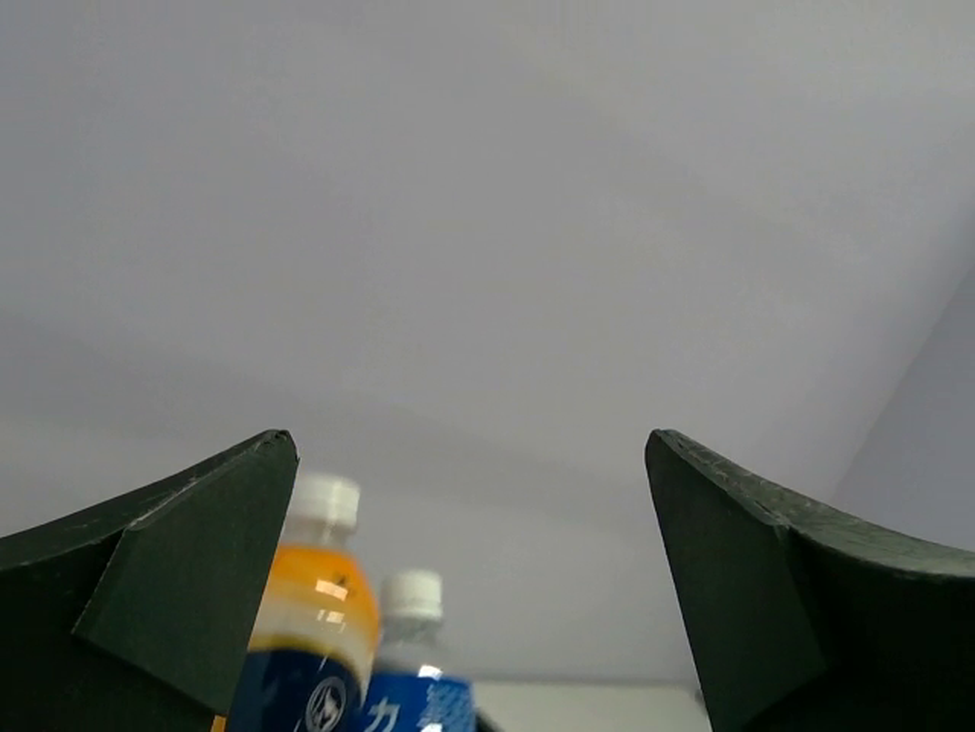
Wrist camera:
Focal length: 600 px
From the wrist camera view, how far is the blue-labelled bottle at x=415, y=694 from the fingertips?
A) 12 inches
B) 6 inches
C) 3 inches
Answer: B) 6 inches
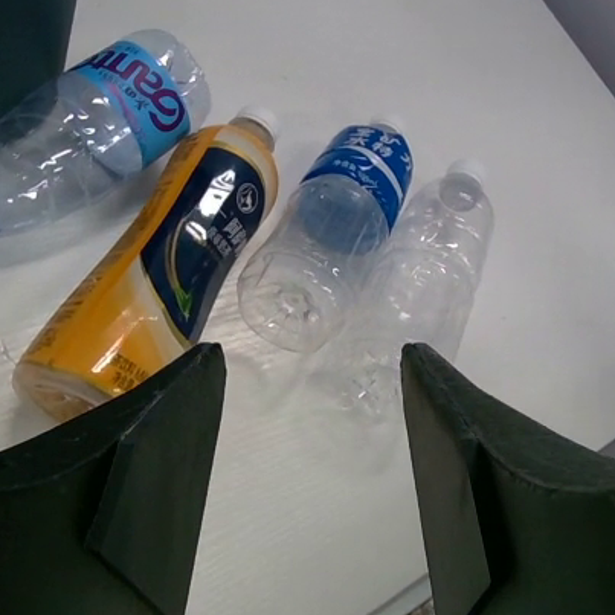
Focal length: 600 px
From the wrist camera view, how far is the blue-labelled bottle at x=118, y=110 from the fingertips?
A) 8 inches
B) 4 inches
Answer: A) 8 inches
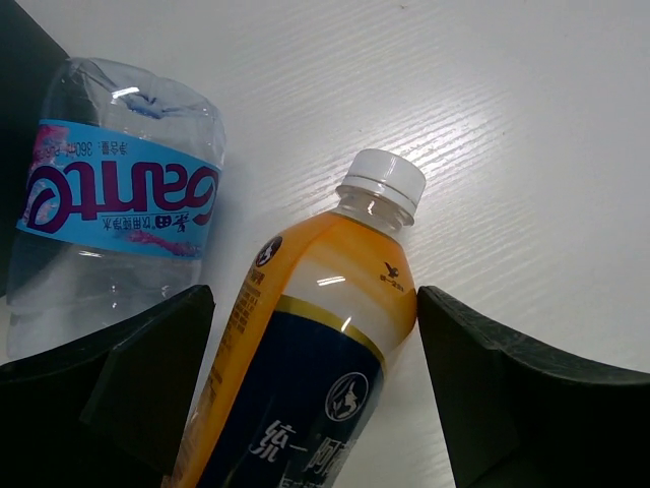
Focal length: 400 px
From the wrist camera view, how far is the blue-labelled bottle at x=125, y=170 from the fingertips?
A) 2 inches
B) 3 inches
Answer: B) 3 inches
